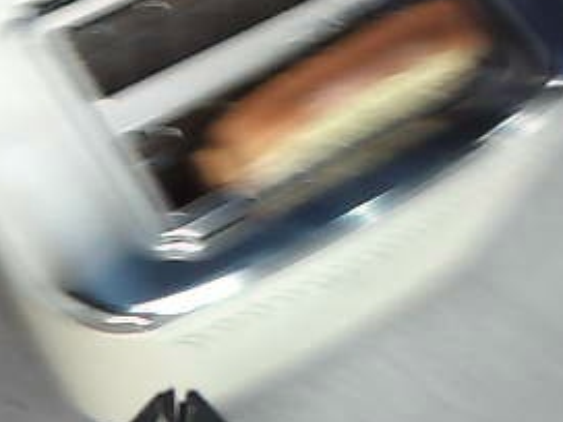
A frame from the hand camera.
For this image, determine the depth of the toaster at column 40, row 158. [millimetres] About 320 millimetres.
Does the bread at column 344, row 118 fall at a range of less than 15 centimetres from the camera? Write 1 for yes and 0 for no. 0
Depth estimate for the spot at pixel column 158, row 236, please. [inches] About 12.3 inches.
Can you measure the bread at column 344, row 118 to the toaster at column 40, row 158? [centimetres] About 10.5 centimetres.
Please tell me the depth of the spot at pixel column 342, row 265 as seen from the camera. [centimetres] About 35.9 centimetres.
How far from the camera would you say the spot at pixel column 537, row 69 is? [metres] About 0.362 metres.
